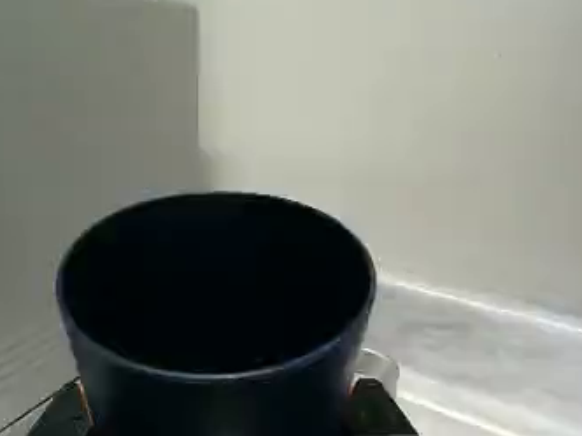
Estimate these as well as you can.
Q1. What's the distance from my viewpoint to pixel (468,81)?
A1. 39.6 centimetres

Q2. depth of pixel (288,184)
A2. 47.7 centimetres

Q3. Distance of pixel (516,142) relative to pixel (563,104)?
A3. 3.8 centimetres

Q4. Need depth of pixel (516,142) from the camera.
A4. 39.3 centimetres

